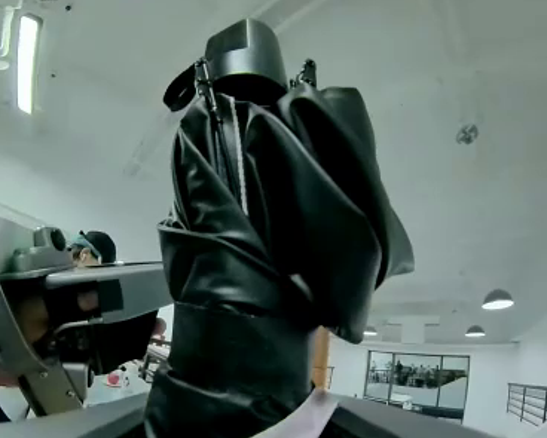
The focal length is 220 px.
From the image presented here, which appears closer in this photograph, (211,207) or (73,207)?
(211,207)

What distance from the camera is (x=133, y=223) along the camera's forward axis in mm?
3614

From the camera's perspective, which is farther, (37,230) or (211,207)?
(37,230)

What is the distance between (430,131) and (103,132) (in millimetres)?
3701

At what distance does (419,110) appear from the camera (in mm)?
2003

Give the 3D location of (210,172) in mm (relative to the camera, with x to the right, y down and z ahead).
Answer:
(-21, -17, 77)

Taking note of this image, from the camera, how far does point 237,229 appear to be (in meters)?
0.073

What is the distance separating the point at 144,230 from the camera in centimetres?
378.3

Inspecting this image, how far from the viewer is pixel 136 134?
2.503m

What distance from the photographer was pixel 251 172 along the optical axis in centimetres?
7.9

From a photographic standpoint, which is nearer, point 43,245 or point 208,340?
point 208,340

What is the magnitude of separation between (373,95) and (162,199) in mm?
3368

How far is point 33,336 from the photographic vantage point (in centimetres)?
7.3

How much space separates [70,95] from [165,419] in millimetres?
3225

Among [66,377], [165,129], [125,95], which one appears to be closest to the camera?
[66,377]

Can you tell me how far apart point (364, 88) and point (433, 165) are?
1.219 meters

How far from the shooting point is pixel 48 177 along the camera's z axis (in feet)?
8.446

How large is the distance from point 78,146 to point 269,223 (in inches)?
148.85

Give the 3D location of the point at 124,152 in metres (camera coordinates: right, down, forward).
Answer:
(-2.001, -1.024, 2.745)

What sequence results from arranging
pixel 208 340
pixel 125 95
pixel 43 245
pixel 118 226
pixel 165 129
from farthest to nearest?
pixel 118 226, pixel 165 129, pixel 125 95, pixel 43 245, pixel 208 340

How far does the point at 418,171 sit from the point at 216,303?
10.200 feet

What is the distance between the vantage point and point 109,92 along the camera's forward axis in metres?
1.975

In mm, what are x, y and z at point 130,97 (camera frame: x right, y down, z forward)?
(-1443, -1382, 2064)
